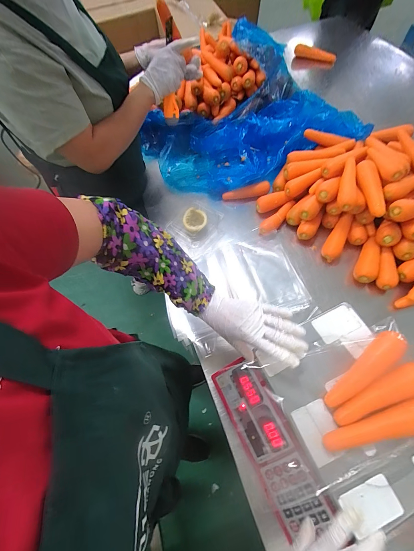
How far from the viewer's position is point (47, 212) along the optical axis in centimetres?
26.1

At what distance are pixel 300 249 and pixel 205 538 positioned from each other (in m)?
1.20

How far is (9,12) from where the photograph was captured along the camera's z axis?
43.5 centimetres

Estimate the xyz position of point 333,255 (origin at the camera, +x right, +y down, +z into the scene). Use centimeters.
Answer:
(33.5, -5.3, 66.3)

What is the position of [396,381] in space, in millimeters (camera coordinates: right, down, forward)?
(300, 168, 398)

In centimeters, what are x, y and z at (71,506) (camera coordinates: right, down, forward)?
(-9.3, 16.0, 17.3)

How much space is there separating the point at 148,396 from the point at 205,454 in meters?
1.09

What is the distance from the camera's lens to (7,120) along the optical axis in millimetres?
506

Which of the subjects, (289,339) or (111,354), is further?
(289,339)

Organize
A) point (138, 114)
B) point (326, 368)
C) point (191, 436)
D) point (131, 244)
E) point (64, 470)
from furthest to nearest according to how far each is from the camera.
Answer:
1. point (191, 436)
2. point (138, 114)
3. point (326, 368)
4. point (131, 244)
5. point (64, 470)

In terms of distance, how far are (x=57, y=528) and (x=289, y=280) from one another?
1.977 ft

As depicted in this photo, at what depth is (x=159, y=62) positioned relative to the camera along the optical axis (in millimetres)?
692

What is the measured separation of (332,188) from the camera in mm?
643

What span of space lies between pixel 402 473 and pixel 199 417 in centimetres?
103.7

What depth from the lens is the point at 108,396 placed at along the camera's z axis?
22.5 centimetres

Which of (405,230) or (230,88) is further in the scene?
(230,88)

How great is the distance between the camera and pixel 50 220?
264mm

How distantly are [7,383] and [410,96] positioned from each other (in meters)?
1.96

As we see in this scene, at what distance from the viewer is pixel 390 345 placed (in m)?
0.42

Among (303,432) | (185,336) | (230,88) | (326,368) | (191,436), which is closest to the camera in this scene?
(303,432)

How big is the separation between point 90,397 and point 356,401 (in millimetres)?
396

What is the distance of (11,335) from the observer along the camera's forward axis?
181mm

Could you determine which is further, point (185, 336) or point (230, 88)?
point (230, 88)
